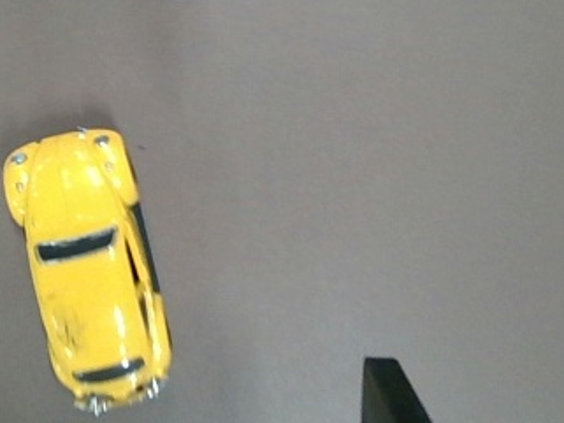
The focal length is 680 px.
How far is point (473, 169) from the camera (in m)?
0.282
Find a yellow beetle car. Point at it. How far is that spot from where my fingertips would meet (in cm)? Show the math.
Where the fingertips would meet: pixel (168, 371), depth ≈ 16.4 cm
Yellow beetle car: pixel (71, 183), depth ≈ 24.0 cm
Ahead = object depth − fingertip depth = 24.0 − 16.4 = 7.6 cm
Right of the fingertips ≈ -3.9 cm
Down from the fingertips ≈ -3.9 cm
Straight-line distance = √(ahead² + right² + down²) = √(7.6² + (-3.9)² + (-3.9)²) = 9.4 cm
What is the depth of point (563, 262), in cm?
29.0
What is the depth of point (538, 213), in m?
0.287
